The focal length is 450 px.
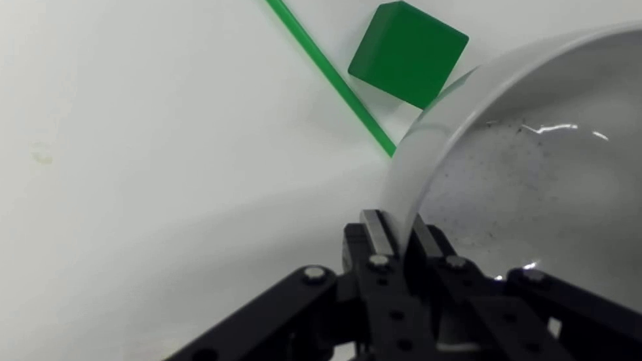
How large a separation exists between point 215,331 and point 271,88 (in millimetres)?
244

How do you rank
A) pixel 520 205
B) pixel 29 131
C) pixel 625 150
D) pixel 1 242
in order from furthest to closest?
pixel 1 242, pixel 29 131, pixel 520 205, pixel 625 150

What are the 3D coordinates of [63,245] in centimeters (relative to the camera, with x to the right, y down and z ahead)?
(-19.8, 5.0, 33.5)

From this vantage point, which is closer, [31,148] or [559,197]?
[559,197]

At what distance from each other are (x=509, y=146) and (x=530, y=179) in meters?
0.02

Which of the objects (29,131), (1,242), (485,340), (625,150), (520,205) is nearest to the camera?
(485,340)

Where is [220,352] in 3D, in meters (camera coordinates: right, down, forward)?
(-0.020, 0.035, 0.089)

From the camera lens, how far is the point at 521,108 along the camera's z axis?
0.21m

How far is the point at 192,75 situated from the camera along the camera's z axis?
1.015 ft

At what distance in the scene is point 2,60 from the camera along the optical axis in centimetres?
29.1

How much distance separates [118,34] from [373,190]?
8.34 inches

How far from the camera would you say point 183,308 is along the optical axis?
366 mm

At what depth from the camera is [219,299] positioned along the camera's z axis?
0.37 meters

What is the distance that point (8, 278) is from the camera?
33.8 centimetres

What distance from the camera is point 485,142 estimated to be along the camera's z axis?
21.9cm

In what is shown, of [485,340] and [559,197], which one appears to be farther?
[559,197]

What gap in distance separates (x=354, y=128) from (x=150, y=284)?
0.20m

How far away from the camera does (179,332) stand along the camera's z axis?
0.37m

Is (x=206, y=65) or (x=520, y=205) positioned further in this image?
(x=206, y=65)

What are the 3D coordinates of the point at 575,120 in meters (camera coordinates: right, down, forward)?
(0.115, -0.027, 0.210)

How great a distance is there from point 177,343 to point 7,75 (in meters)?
0.24

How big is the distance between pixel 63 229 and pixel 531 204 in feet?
1.05

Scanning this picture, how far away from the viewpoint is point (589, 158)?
21.5cm
